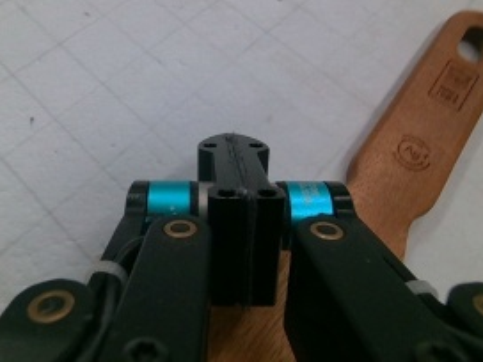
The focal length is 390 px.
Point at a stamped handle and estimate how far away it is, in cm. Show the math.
Pixel: (409, 151)
Edges: (391, 104), (461, 146)
Apparent size = √((461 − 391)² + (146 − 104)²) = 82 px
True size ≈ 2.5 cm
Distance = focal length × true size / apparent size = 390 × 2.5 / 82 = 11.9 cm
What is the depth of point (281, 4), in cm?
15.1
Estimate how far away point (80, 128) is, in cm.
12.1
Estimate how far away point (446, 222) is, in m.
0.115
